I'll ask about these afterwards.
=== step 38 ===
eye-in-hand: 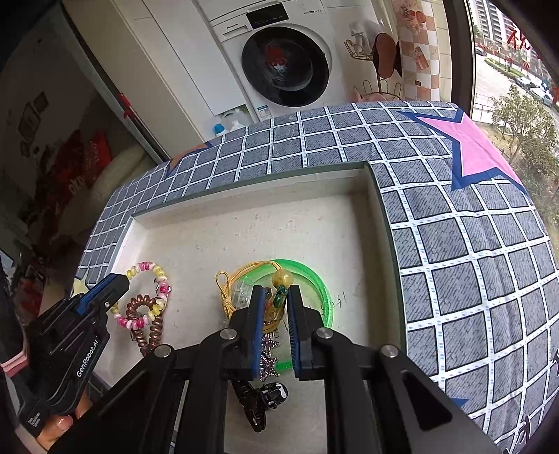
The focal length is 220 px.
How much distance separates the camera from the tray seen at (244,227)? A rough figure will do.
The depth is 20 cm.

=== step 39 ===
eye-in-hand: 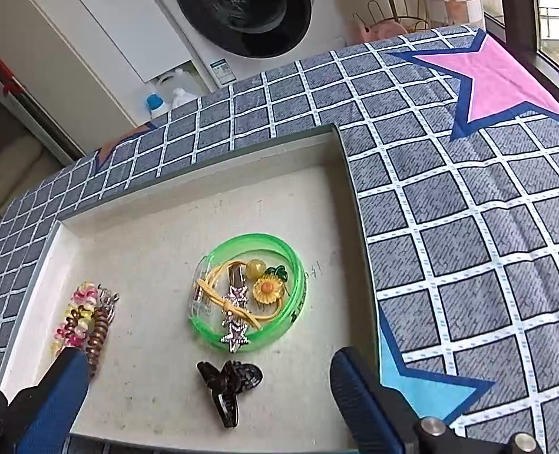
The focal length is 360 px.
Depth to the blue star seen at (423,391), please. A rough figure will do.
16 cm or so.

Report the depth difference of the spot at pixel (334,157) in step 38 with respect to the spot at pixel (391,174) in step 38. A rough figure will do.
Roughly 4 cm farther from the camera.

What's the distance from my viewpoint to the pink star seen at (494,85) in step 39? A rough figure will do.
The depth is 28 cm.

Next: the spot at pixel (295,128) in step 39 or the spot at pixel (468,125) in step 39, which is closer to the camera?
That's the spot at pixel (468,125) in step 39.

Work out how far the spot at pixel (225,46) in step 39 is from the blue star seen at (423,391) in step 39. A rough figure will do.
approx 136 cm

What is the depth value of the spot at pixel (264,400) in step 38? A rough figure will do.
About 10 cm from the camera.

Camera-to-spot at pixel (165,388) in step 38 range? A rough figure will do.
Looks like 5 cm.

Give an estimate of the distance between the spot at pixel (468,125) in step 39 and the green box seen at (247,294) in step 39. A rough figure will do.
approx 22 cm

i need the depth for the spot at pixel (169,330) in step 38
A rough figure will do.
The camera is 17 cm from the spot at pixel (169,330) in step 38.

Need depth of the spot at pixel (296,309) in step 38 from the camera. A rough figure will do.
That's 9 cm.

